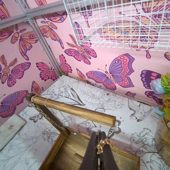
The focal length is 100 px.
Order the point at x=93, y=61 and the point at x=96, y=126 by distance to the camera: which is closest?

the point at x=96, y=126

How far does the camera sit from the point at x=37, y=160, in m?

~0.41 metres

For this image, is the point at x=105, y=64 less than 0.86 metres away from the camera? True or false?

true

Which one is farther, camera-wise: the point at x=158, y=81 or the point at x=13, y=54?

the point at x=13, y=54

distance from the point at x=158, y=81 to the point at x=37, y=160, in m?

~0.49 metres

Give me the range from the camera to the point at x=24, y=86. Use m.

~0.69 metres

